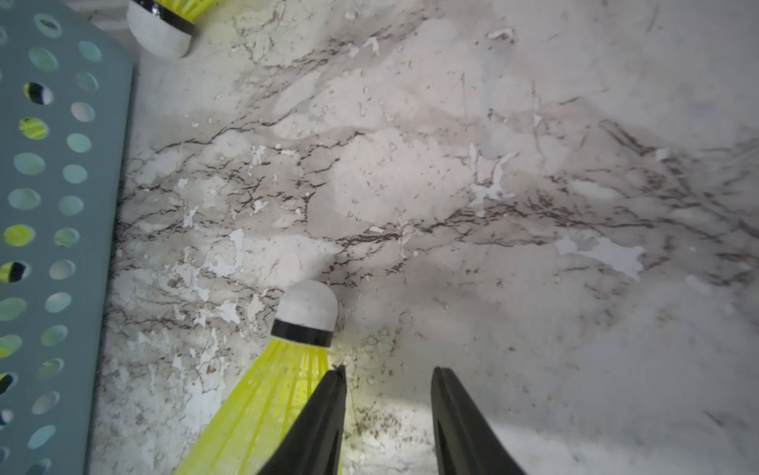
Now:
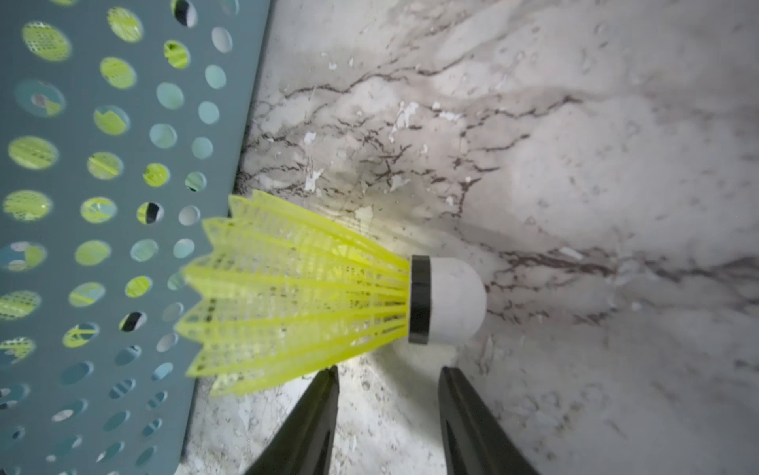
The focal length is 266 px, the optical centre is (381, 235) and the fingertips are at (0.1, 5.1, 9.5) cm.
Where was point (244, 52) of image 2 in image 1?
[109, 119]
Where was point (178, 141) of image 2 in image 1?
[42, 202]
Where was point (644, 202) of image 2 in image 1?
[406, 189]
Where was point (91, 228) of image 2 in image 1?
out of view
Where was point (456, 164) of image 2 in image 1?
[297, 185]
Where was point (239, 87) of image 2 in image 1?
[108, 149]
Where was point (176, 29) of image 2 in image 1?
[31, 107]
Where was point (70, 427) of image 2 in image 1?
out of view
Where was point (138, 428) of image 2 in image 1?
out of view
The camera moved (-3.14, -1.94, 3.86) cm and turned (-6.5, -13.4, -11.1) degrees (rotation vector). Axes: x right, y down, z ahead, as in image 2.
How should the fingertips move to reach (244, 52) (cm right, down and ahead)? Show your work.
In image 1: (109, 119)
Lens distortion: small
Corrected for the turn = (109, 119) rotated by (6.5, 13.4, 11.1) degrees = (226, 65)
Shift in x = 226 - 244 = -18 px
Pixels from centre = 226 - 381 = -155 px
Depth = (focal length * move right - pixels from centre * move ahead) / shift = (266 * (-3.14) - (-155) * 3.86) / (-18) = (-835.24 - (-598.3)) / (-18) = -236.94 / (-18) = 13.2 cm
Right of the camera: about -6.8 cm
Down from the camera: about -8.5 cm
Offset = (right, down, depth) - fingertips = (-6.8, -8.5, 13.2) - (0.1, 5.1, 9.5) = (-6.9, -13.6, 3.7) cm
Between the fingers? no
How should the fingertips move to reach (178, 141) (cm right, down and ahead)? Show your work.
In image 1: (42, 202)
Lens distortion: small
Corrected for the turn = (42, 202) rotated by (6.5, 13.4, 11.1) degrees = (175, 133)
Shift in y = 133 - 141 = -8 px, too small to triangulate
Estimated depth: about 11.1 cm
Right of the camera: about -8.5 cm
Down from the camera: about -3.7 cm
Offset = (right, down, depth) - fingertips = (-8.5, -3.7, 11.1) - (0.1, 5.1, 9.5) = (-8.6, -8.8, 1.6) cm
Between the fingers? no
